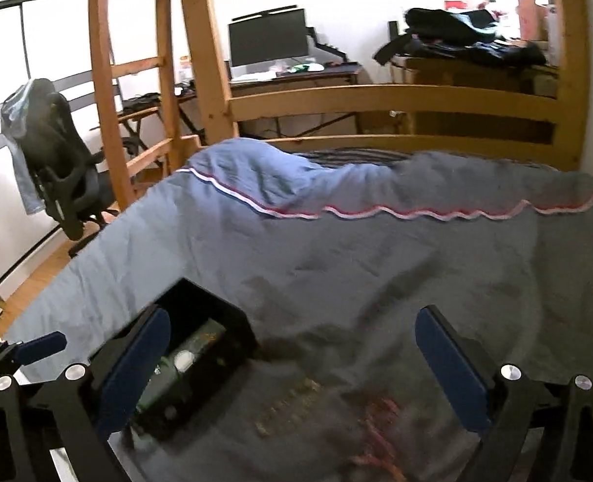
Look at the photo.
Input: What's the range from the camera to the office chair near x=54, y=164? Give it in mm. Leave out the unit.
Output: 1097
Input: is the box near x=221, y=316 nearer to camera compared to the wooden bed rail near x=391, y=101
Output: yes
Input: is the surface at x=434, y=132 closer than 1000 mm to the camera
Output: yes
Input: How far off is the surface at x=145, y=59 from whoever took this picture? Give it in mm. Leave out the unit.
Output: 643
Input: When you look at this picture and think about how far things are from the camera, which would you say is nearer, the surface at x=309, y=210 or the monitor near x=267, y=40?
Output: surface at x=309, y=210
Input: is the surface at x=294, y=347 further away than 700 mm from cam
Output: no
